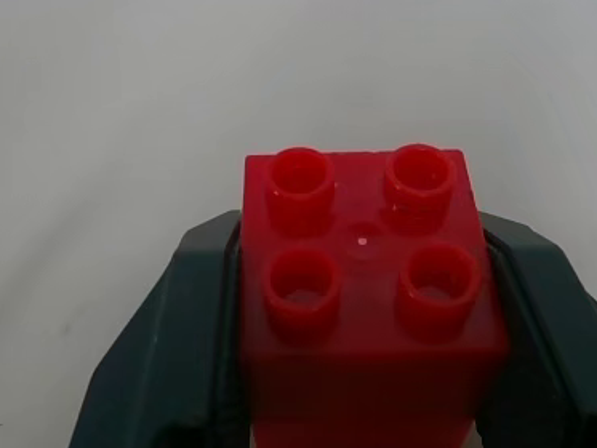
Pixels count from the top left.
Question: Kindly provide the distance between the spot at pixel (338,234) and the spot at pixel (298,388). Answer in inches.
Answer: Approximately 0.7in.

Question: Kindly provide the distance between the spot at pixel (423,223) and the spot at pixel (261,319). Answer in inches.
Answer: Approximately 0.9in.

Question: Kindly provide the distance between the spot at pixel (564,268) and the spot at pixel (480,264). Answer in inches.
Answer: Approximately 0.4in.

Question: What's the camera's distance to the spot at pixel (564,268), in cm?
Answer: The spot at pixel (564,268) sits about 7.2cm away.

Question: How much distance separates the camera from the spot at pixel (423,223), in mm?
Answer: Somewhere near 78mm.

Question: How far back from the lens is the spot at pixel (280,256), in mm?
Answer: 70mm from the camera.

